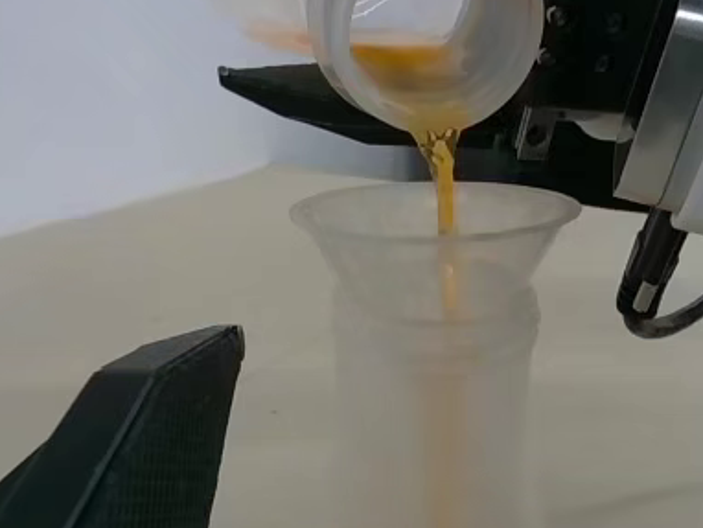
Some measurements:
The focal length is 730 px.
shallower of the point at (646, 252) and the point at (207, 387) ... The point at (207, 387).
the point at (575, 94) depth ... 5.7 inches.
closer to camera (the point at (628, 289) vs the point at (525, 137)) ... The point at (525, 137).
